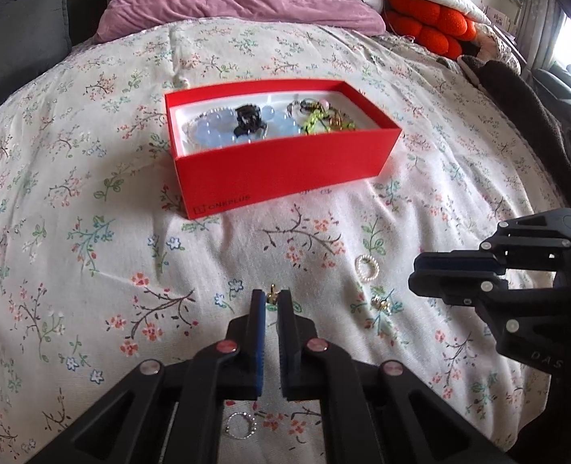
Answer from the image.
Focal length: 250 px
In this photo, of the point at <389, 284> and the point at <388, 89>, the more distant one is the point at <388, 89>.
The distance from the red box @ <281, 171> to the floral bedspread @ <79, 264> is 16 cm.
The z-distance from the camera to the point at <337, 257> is 17 cm.
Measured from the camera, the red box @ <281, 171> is 16 cm away.
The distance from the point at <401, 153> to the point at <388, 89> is 18 cm.
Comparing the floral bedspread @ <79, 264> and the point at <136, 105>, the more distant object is the point at <136, 105>.
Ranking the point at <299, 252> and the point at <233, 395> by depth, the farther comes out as the point at <299, 252>.
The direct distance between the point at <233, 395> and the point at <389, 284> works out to 14 cm.
